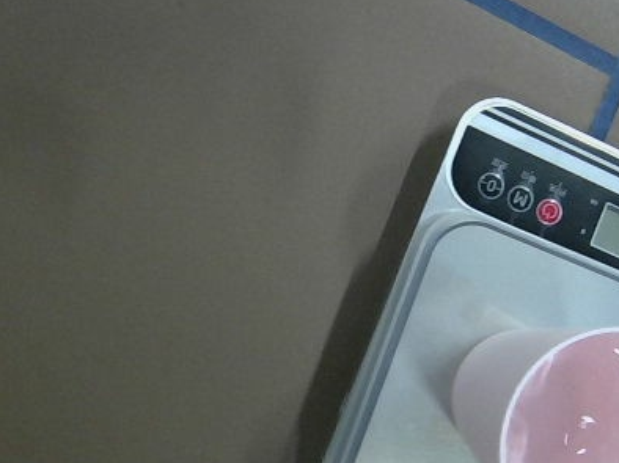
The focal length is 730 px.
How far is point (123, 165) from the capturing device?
1.057ft

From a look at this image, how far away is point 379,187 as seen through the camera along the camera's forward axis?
0.33m

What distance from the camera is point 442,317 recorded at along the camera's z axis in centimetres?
30.8

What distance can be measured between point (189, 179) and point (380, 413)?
131 mm

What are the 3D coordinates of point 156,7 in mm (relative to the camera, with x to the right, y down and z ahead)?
(-66, -98, 324)

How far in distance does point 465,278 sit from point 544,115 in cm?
8.4

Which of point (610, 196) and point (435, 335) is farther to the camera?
point (610, 196)

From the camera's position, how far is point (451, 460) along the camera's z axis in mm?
311

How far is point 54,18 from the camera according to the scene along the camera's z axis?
12.60 inches

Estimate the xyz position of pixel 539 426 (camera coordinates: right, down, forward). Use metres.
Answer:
(0.095, 0.081, 0.297)

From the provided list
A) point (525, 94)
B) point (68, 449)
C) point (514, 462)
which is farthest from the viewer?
point (525, 94)

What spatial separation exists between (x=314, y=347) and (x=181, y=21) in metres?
0.16

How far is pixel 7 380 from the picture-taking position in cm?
31.7

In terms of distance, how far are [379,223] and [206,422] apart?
11.8 centimetres

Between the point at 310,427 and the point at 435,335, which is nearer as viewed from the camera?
the point at 435,335

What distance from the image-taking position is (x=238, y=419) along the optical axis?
1.069ft

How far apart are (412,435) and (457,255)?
0.08 metres

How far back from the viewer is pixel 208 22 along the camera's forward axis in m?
0.33

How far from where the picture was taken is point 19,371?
1.041 feet

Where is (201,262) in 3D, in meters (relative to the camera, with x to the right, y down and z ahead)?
(-0.047, 0.014, 0.325)

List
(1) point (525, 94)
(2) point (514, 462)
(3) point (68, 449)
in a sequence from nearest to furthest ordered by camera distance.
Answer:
1. (2) point (514, 462)
2. (3) point (68, 449)
3. (1) point (525, 94)

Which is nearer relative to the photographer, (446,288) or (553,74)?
(446,288)

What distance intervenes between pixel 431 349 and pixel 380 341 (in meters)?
0.02
